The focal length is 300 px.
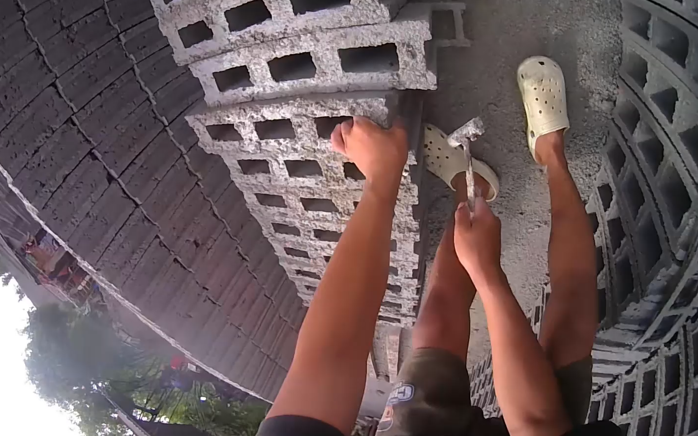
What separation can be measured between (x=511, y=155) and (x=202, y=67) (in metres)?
0.699

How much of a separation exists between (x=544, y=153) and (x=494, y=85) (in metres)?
0.177

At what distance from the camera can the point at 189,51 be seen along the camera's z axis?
417mm

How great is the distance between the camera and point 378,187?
0.359 m

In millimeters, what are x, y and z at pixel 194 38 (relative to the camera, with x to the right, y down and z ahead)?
(-251, -309, 394)

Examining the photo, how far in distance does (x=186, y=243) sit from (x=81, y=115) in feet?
1.586

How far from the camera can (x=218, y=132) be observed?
517 mm

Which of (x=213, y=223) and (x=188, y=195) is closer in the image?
(x=188, y=195)

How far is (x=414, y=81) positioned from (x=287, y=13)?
0.643ft

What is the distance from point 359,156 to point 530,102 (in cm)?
38.1

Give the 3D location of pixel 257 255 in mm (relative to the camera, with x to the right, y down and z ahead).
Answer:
(-361, 152, 1154)

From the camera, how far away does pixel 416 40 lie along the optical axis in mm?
321

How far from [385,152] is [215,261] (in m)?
0.764

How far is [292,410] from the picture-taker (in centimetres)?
20.7

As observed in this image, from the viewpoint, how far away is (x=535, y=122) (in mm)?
496

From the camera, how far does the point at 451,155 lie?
2.161ft

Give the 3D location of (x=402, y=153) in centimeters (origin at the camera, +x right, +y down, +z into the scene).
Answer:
(7.2, -8.5, 39.2)

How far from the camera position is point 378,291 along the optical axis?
1.039 feet

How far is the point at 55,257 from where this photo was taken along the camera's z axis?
574.5 centimetres
